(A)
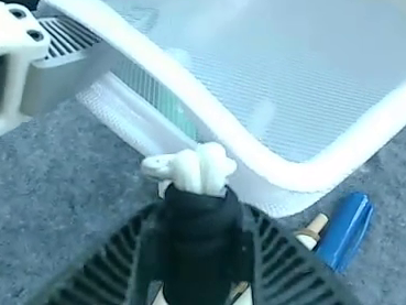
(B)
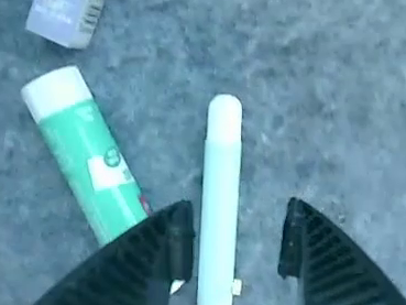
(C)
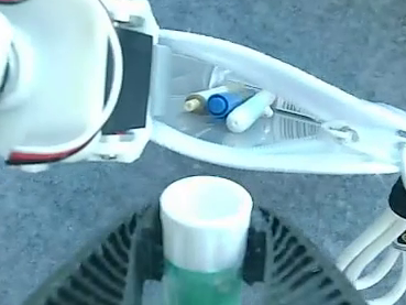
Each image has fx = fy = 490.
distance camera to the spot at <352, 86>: 37.6 cm
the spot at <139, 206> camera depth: 37.4 cm
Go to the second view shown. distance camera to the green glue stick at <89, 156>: 16.9 cm
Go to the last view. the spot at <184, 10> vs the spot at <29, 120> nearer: the spot at <29, 120>
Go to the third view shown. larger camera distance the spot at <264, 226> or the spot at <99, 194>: the spot at <99, 194>
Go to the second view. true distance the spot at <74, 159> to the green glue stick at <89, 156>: 0.5 cm
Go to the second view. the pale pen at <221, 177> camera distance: 16.5 cm
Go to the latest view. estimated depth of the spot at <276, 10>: 41.2 cm
